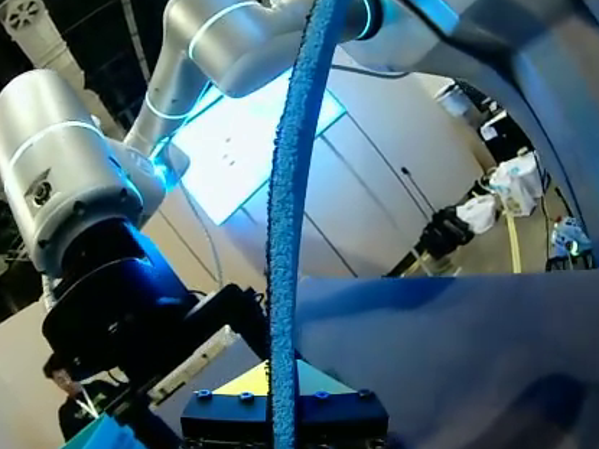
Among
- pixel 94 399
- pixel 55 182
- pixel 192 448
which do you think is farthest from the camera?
pixel 94 399

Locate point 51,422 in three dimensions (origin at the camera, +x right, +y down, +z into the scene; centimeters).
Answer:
(-191.9, 149.8, 137.8)

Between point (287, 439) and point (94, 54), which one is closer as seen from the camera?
point (287, 439)

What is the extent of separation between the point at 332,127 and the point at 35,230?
2.402 meters

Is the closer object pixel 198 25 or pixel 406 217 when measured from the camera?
pixel 198 25

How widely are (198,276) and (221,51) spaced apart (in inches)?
80.12

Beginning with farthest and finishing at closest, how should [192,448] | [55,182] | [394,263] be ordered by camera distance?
[394,263] > [55,182] > [192,448]

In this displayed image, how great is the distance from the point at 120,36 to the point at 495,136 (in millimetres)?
4780

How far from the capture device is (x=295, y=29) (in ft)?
1.119

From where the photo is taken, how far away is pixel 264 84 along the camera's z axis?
14.82 inches

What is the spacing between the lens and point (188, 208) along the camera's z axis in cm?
210.3

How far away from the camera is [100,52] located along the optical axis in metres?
3.289

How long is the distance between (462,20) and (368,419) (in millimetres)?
434

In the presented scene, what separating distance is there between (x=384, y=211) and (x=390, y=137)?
24.86 inches

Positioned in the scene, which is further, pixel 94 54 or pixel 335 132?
pixel 94 54

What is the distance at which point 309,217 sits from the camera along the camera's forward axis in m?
2.242

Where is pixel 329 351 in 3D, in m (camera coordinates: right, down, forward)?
(0.052, 0.209, 0.473)

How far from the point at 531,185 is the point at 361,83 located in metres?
1.575

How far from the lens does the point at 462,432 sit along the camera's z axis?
177 millimetres

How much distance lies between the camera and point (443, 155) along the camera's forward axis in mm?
2462

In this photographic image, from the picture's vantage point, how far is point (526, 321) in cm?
22.5

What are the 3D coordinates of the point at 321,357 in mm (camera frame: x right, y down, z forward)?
(38, 220, 474)

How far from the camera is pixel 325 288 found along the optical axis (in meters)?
0.797
